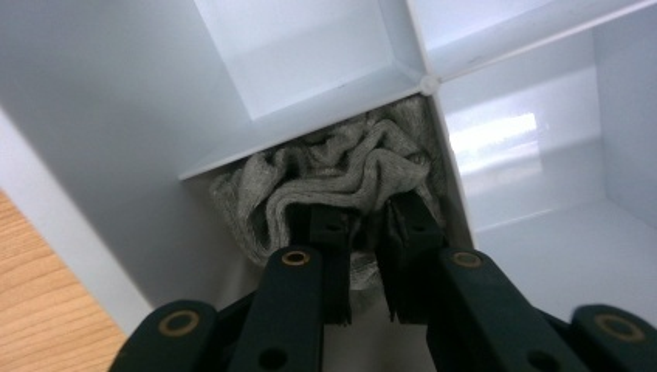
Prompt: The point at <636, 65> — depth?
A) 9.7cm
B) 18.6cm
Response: A

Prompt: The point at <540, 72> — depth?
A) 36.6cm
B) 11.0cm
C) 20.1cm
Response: B

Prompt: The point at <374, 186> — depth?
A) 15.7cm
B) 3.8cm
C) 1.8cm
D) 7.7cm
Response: D

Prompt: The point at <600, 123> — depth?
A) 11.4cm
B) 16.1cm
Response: A

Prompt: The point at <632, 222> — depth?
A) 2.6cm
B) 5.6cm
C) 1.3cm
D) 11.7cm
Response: D

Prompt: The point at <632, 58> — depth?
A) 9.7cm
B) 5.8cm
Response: A

